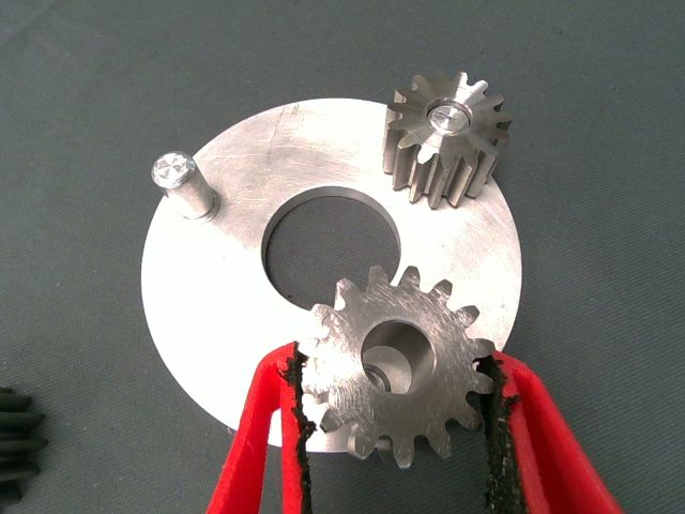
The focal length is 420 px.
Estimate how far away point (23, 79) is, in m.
0.180
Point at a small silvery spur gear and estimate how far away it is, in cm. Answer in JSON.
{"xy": [377, 336], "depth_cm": 9.1}
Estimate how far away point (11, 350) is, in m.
0.141
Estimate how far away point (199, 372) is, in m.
0.132
